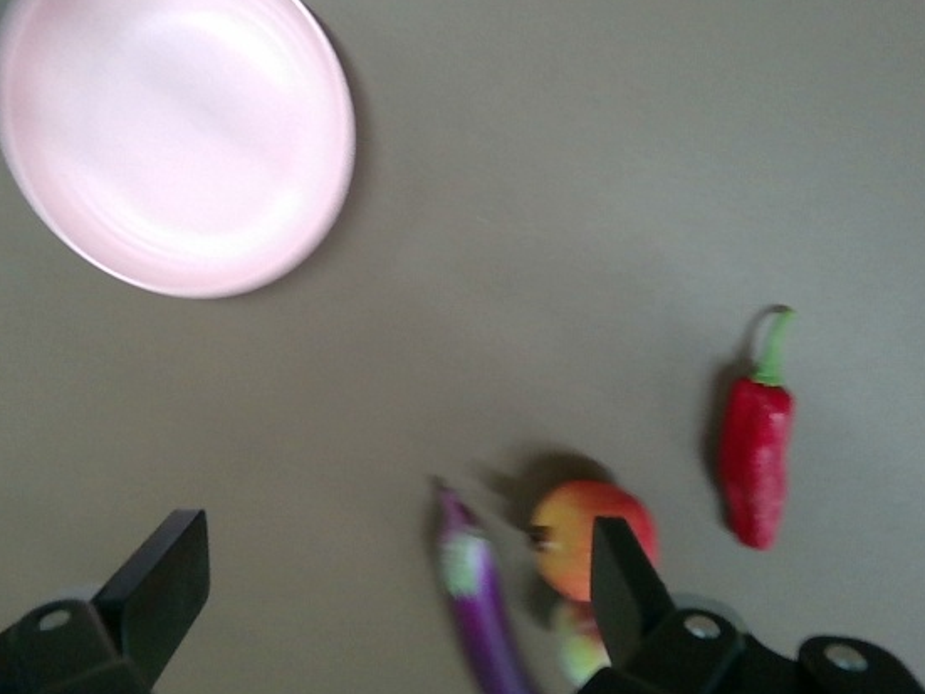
Question: Looking at the image, how far left or right of the fingertips is the pink plate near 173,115 (m)? Answer in JSON. Count right as positive.
Answer: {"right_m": -0.15}

Question: left shift needed to align gripper with the red chili pepper? Answer in JSON.
Answer: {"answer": false}

Question: How far laterally do the gripper fingers have to travel to be aligned with the apple near 561,525 (m)? Answer in JSON. Use signs: + is right.
Answer: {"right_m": 0.09}

Question: The pink plate: does the gripper go up or down in its camera picture to point straight at it? Answer in JSON.
Answer: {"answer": "up"}

Question: How far forward along the gripper's axis does the red chili pepper sit relative to the gripper's fingertips (m)? Answer in JSON.
Answer: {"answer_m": 0.24}

Question: Would moving the gripper 0.1 m in its pointing direction leave it still before the apple near 561,525? Answer in JSON.
Answer: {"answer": true}

